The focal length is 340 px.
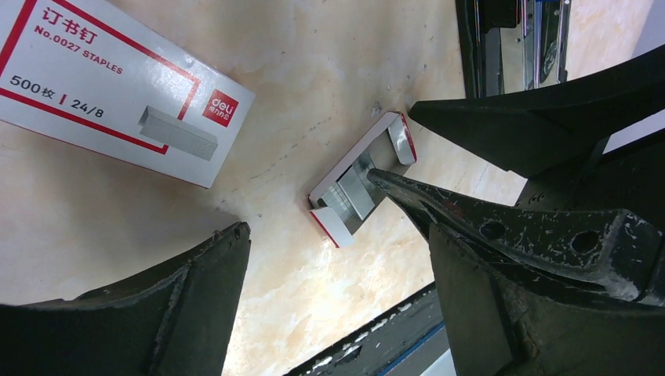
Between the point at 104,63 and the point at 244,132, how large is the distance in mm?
54

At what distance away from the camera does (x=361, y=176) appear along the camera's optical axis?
183mm

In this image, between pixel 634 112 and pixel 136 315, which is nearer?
pixel 136 315

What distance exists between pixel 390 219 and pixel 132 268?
155mm

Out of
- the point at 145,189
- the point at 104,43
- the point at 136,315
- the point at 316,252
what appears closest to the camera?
the point at 136,315

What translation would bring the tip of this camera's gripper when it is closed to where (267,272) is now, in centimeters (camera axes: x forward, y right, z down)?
(2.3, -3.6, 2.4)

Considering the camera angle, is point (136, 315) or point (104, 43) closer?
point (136, 315)

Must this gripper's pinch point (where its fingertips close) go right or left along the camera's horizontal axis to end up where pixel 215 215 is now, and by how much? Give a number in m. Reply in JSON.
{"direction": "left", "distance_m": 0.051}

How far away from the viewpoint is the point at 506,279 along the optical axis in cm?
8.5

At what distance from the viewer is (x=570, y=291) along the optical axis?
0.077m

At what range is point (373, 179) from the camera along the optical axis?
18.1 centimetres

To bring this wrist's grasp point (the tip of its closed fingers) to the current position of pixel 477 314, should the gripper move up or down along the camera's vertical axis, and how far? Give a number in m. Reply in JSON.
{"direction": "down", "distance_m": 0.018}

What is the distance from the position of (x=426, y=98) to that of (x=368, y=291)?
5.48 inches

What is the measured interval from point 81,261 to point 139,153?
0.045m

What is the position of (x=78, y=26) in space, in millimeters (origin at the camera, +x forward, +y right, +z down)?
(83, -64, -40)

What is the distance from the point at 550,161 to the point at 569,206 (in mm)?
37

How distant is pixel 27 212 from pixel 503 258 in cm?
14.2

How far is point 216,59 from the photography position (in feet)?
0.392

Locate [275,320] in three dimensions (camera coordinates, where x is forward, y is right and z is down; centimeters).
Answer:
(18.9, -3.5, 7.4)

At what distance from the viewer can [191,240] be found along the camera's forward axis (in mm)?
138

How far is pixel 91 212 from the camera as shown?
0.110 metres

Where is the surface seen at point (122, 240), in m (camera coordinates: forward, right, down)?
(0.120, -0.077, 0.019)

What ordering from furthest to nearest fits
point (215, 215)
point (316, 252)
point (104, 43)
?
point (316, 252)
point (215, 215)
point (104, 43)

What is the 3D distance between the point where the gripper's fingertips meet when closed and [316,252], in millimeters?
48

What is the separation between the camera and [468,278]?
4.11 inches

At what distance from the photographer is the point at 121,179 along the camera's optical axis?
11.3 centimetres

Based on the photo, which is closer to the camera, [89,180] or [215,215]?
[89,180]
